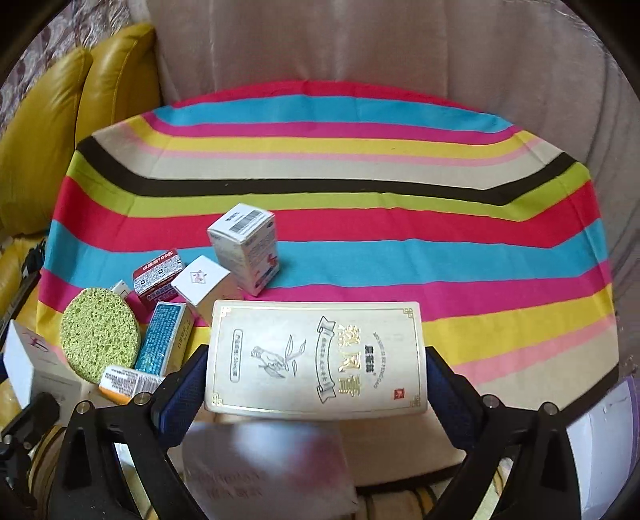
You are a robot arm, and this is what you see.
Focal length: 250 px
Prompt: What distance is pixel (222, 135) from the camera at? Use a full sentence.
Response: The z-distance from the camera to pixel (222, 135) is 38.6 cm.

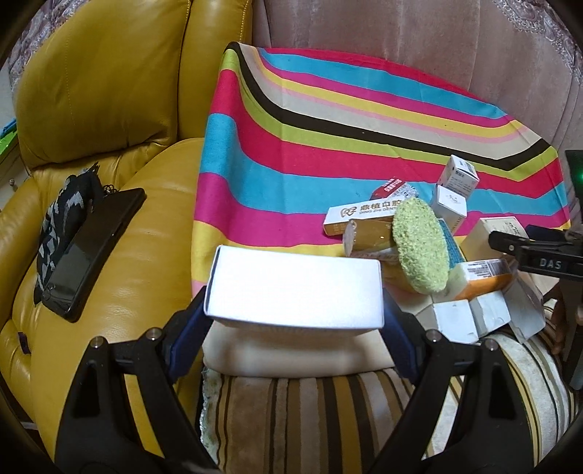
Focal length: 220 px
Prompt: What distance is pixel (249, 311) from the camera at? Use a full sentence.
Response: The z-distance from the camera to pixel (249, 311) is 9.0 cm.

